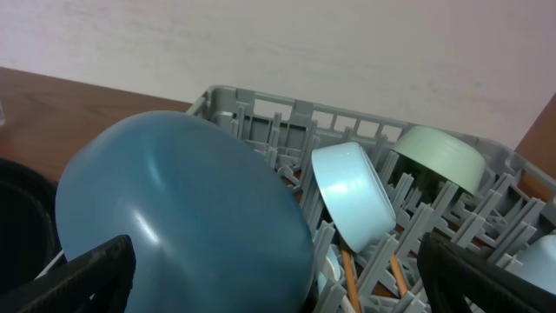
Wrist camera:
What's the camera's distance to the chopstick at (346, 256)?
About 0.291 meters.
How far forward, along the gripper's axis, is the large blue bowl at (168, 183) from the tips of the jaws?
Close to 0.064 meters.
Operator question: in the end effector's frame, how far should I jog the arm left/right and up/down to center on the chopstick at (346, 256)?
Shift 0.072 meters to the right and 0.144 meters down.
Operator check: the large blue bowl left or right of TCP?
I'd say left.
